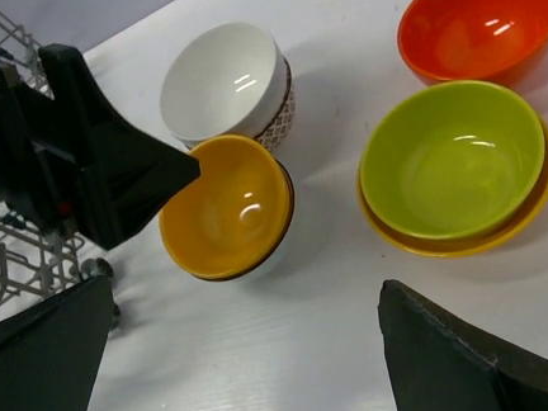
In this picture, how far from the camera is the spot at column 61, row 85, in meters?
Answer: 0.215 m
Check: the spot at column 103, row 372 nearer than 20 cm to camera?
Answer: no
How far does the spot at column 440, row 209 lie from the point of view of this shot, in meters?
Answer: 0.354 m
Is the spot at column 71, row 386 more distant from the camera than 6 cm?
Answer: yes
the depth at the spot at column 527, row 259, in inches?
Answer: 13.1 in
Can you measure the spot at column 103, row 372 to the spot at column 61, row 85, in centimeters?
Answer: 32.6 cm
